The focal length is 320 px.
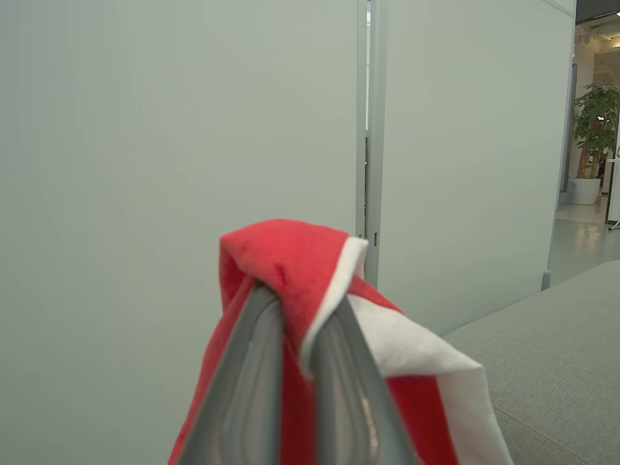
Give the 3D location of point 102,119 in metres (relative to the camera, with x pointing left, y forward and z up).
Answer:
(0.322, 0.458, 0.177)

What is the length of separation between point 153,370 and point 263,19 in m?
0.69

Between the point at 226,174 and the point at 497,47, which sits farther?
the point at 497,47

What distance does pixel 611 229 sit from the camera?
3.44 meters

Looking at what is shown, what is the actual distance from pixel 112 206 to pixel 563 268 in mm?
2923

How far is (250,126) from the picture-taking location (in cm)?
59.2

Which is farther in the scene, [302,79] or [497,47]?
[497,47]

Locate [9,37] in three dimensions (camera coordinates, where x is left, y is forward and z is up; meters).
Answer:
(0.409, 0.372, 0.265)

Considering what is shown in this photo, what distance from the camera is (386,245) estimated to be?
33.11 inches

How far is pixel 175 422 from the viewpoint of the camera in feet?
2.00

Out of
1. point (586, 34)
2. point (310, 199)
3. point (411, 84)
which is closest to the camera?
point (310, 199)

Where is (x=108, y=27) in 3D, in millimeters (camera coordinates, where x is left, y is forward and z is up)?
(303, 436, 311)

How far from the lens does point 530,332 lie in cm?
60.2

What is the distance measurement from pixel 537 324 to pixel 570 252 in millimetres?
2739

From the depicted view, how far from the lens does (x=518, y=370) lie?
0.51 meters

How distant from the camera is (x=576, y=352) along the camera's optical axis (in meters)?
0.53

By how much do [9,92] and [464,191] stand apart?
106.0cm

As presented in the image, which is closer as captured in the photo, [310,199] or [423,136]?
[310,199]

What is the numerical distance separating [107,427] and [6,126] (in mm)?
528

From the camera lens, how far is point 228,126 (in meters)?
0.57

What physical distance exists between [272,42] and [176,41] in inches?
7.17

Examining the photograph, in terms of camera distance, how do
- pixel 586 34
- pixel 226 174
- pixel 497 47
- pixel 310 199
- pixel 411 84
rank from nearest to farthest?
1. pixel 226 174
2. pixel 310 199
3. pixel 411 84
4. pixel 497 47
5. pixel 586 34

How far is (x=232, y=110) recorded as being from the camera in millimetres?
568
